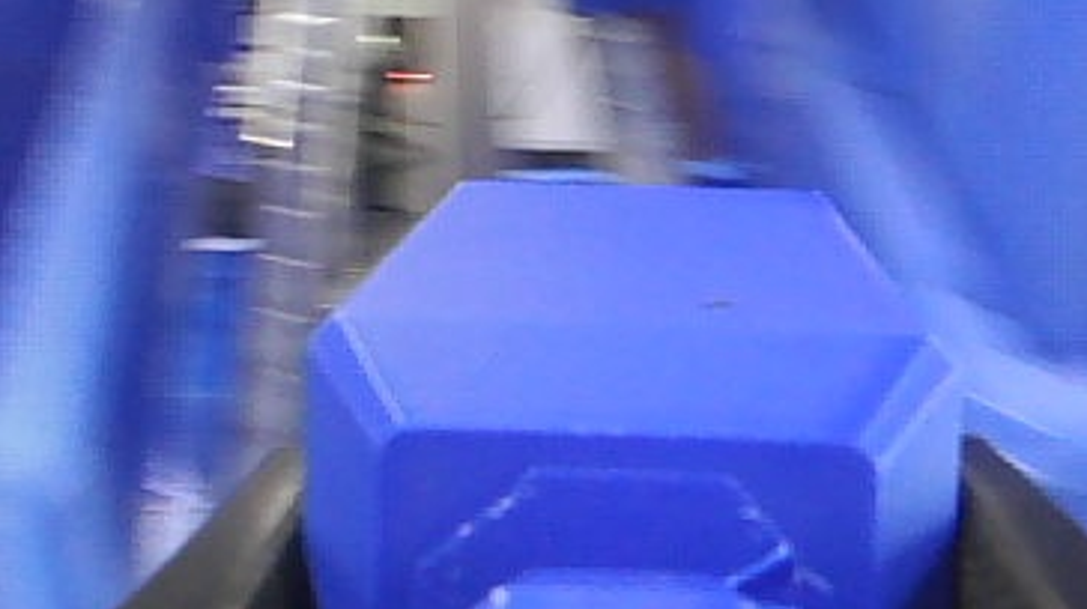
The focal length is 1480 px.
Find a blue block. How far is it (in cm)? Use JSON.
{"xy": [634, 428], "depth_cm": 9.1}
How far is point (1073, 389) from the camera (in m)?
0.340
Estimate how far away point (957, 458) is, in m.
0.104
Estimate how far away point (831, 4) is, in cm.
50.0
